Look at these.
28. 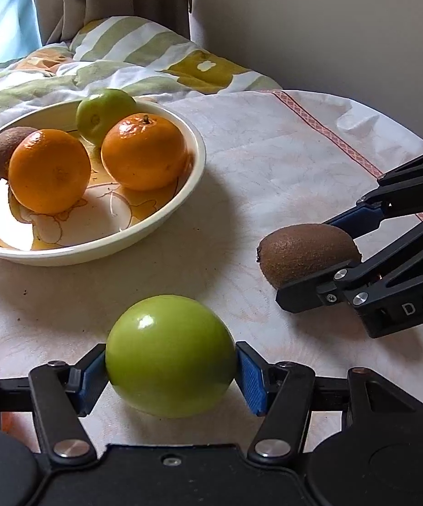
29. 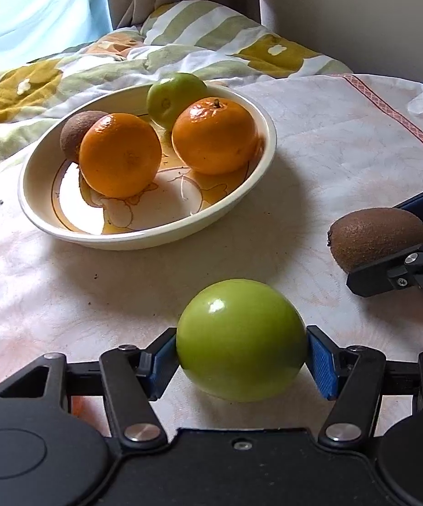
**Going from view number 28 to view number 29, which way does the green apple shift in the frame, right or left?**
Right

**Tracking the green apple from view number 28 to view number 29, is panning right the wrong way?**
No

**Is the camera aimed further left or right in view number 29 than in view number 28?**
Left

